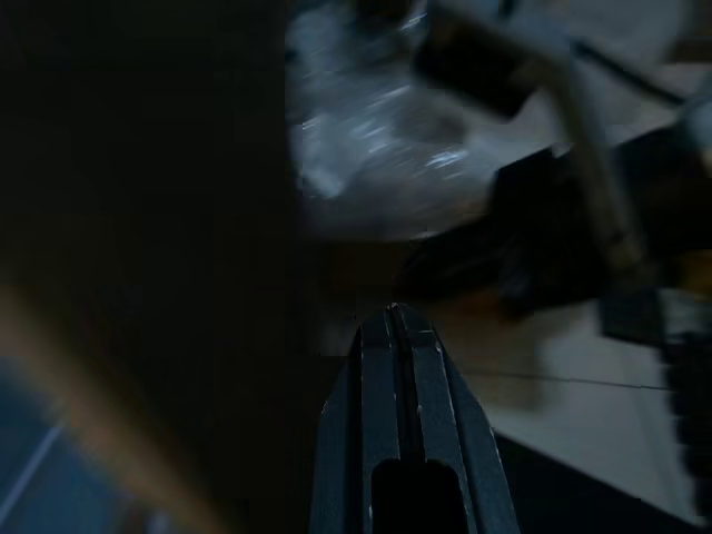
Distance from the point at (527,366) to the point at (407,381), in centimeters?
They're about 85.3 centimeters apart.

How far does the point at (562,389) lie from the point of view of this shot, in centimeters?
It's roughly 83.1 centimeters from the lens.

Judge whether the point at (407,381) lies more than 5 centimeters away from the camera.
yep

